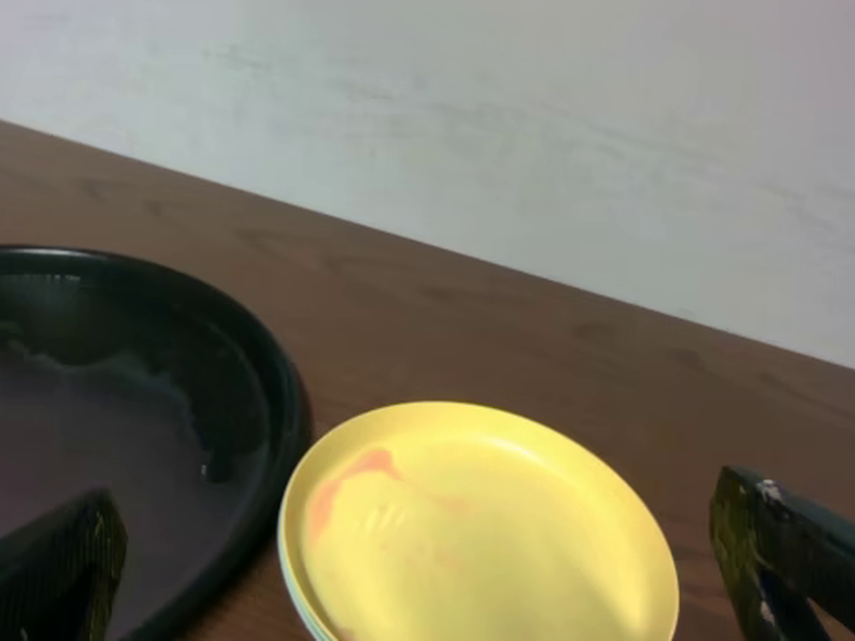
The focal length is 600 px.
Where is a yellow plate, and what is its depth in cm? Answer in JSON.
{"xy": [467, 533], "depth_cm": 30.8}
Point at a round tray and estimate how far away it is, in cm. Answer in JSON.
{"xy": [44, 374], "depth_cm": 35.7}
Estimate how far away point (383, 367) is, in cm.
43.5
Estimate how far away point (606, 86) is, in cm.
53.4
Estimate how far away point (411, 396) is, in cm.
41.0
